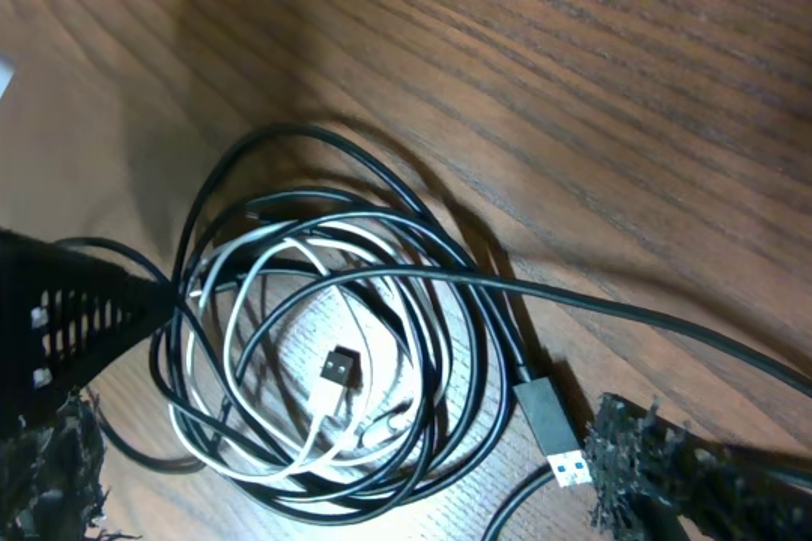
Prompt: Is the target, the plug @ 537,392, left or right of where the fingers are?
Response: Right.

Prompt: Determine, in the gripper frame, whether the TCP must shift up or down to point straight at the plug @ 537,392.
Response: Down.

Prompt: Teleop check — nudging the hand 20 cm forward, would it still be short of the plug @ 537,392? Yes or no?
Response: No.

